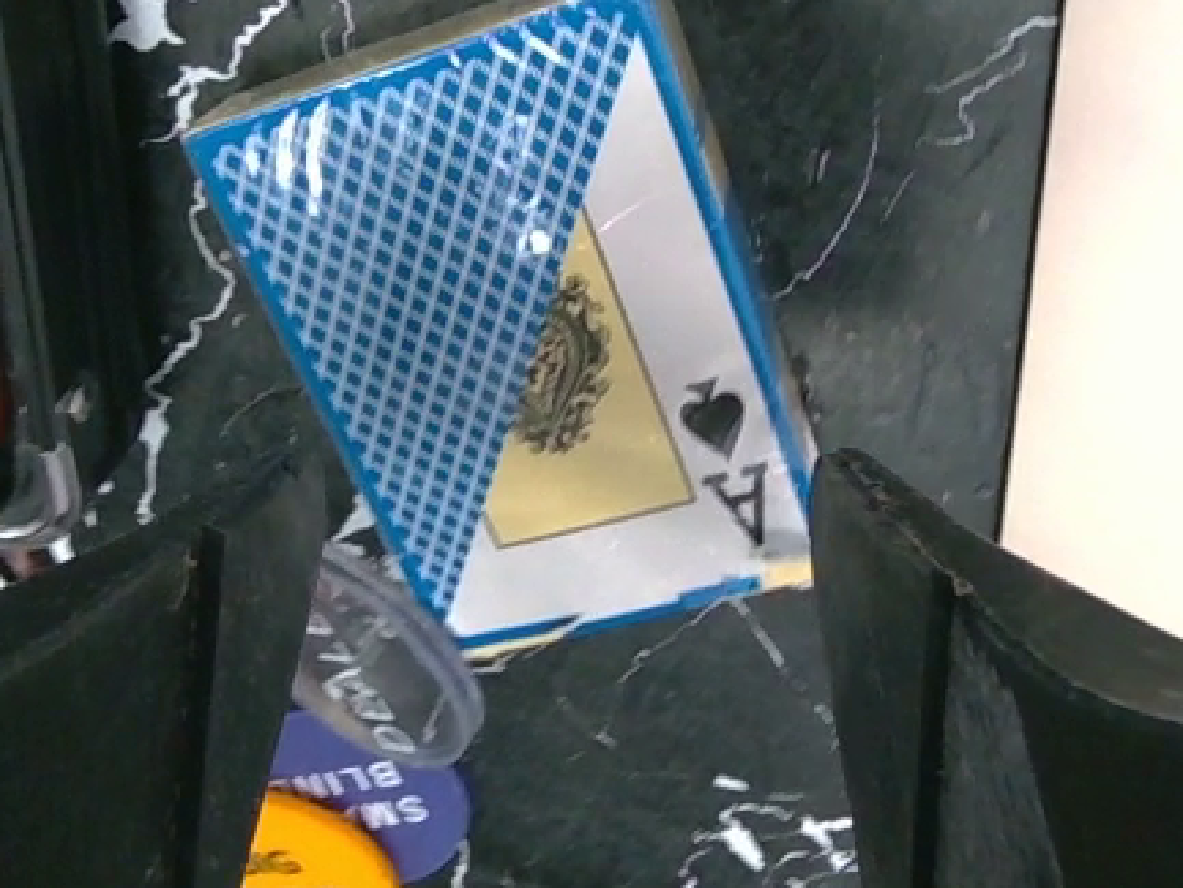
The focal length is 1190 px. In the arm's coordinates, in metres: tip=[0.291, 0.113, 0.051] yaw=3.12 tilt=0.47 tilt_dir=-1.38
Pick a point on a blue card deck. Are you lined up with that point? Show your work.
Blue card deck: pixel (515, 304)
Spot straight below the gripper: (575, 403)
Gap right in the picture ≈ -0.007 m
Gap up in the picture ≈ 0.015 m
Picture right, in the arm's axes = (cos(yaw), sin(yaw)) = (cos(3.12), sin(3.12)) = (-1.000, 0.022)
Picture up, in the arm's axes = (-sin(yaw), cos(yaw)) = (-0.022, -1.000)
Move = gap right × picture right + gap up × picture up = -0.007 × (-1.000, 0.022) + 0.015 × (-0.022, -1.000) = (0.007, -0.015) m
Target = tip + move = (0.291, 0.113) + (0.007, -0.015) = (0.298, 0.098) m
Length of the move = √(0.007² + (-0.015)²) = 0.017 m
Lined up (within 0.02 m)? 0.017 < 0.02, so yes
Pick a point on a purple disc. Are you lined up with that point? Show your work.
Purple disc: pixel (375, 793)
Spot straight below the gripper: (575, 403)
Gap right in the picture ≈ -0.043 m
Gap up in the picture ≈ -0.098 m
Picture right, in the arm's axes = (cos(yaw), sin(yaw)) = (cos(3.12), sin(3.12)) = (-1.000, 0.022)
Picture up, in the arm's axes = (-sin(yaw), cos(yaw)) = (-0.022, -1.000)
Move = gap right × picture right + gap up × picture up = -0.043 × (-1.000, 0.022) + (-0.098) × (-0.022, -1.000) = (0.045, 0.097) m
Target = tip + move = (0.291, 0.113) + (0.045, 0.097) = (0.336, 0.210) m
Length of the move = √(0.045² + 0.097²) = 0.107 m
Lined up (within 0.02 m)? 0.107 ≥ 0.02, so no
